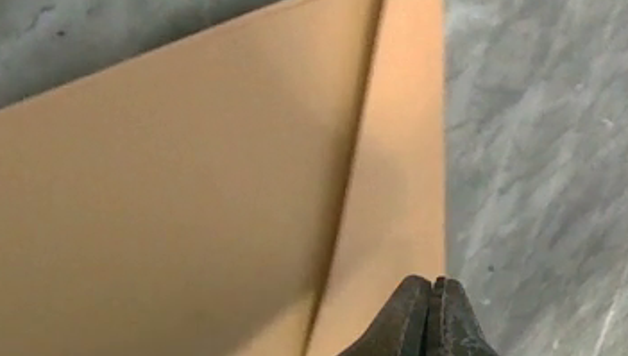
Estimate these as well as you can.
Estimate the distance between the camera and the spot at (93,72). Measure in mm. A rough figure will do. approximately 114 mm
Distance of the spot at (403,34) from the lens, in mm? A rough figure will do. approximately 147 mm
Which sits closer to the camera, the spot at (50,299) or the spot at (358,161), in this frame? the spot at (50,299)
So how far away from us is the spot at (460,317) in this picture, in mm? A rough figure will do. approximately 115 mm
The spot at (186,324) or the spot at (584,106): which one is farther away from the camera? the spot at (584,106)
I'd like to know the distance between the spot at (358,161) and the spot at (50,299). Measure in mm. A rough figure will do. approximately 60 mm
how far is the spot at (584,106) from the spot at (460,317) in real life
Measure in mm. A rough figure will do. approximately 112 mm
